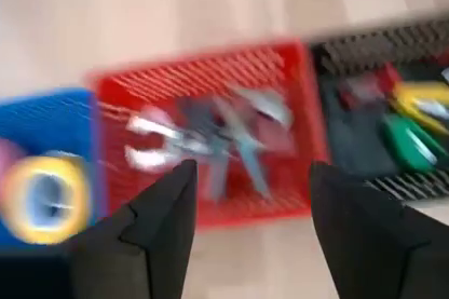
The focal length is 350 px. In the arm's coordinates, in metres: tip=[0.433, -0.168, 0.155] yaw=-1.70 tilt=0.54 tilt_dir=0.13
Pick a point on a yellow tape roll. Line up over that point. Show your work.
Yellow tape roll: pixel (42, 198)
Where the gripper would land: (268, 175)
Gap right in the image ≈ -0.158 m
Gap up in the image ≈ -0.017 m
Image right, in the arm's axes = (cos(yaw), sin(yaw)) = (cos(-1.70), sin(-1.70)) = (-0.129, -0.992)
Image up, in the arm's axes = (-sin(yaw), cos(yaw)) = (0.992, -0.129)
Move = gap right × image right + gap up × image up = -0.158 × (-0.129, -0.992) + (-0.017) × (0.992, -0.129) = (0.004, 0.159) m
Goal = tip + move = (0.433, -0.168) + (0.004, 0.159) = (0.437, -0.009) m
Distance to move = √(0.004² + 0.159²) = 0.159 m
Lined up already (within 0.02 m)? 0.159 ≥ 0.02, so no
